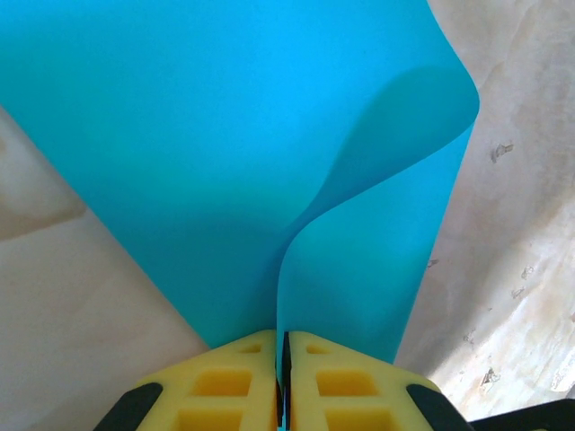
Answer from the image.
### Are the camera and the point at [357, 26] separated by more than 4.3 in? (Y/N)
N

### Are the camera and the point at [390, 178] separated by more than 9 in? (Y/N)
N

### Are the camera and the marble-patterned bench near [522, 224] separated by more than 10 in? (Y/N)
N

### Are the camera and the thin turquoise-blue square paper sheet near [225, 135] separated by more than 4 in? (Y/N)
N

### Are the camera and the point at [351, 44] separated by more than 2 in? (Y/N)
Y

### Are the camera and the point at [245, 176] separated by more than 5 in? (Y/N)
N

